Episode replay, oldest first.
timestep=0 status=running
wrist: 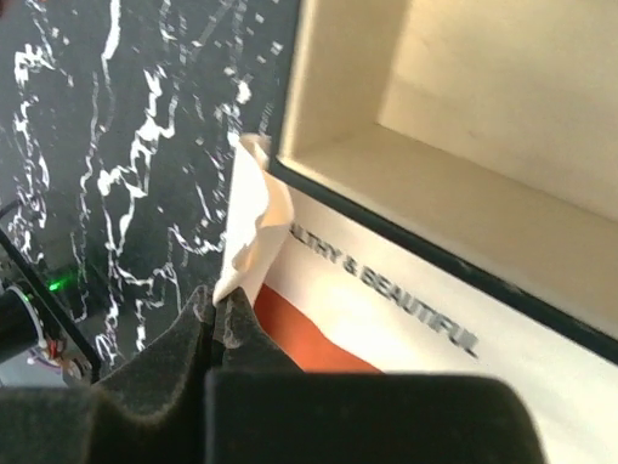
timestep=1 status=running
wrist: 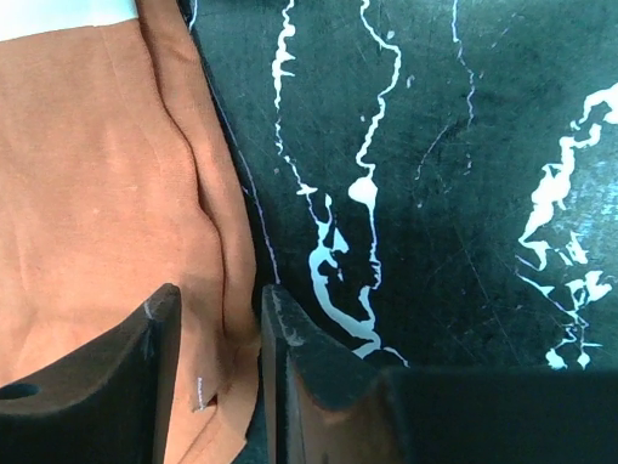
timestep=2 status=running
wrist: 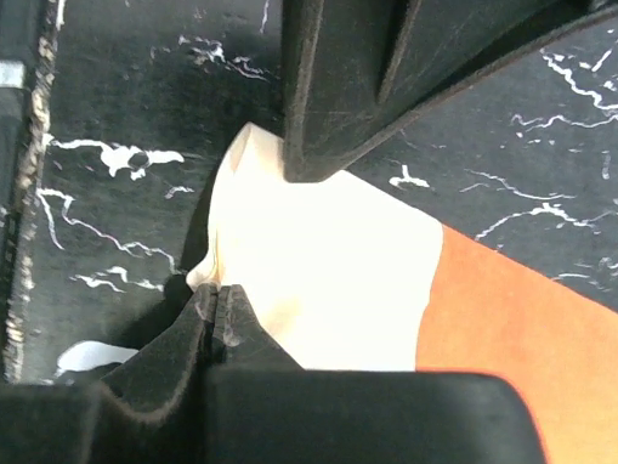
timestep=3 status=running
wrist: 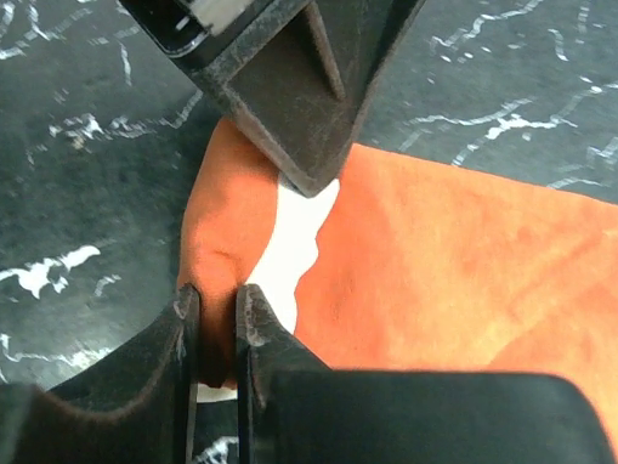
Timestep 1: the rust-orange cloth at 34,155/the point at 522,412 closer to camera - the point at 522,412
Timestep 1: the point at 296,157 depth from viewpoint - 14cm
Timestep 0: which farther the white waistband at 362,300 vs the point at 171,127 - the point at 171,127
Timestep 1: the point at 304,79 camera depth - 13cm
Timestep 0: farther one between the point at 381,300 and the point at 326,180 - the point at 381,300
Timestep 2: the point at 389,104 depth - 14cm
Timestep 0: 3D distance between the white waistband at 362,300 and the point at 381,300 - 1cm
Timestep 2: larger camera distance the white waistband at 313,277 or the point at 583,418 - the point at 583,418
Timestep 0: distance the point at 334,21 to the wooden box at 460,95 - 5cm
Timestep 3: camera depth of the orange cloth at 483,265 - 18cm
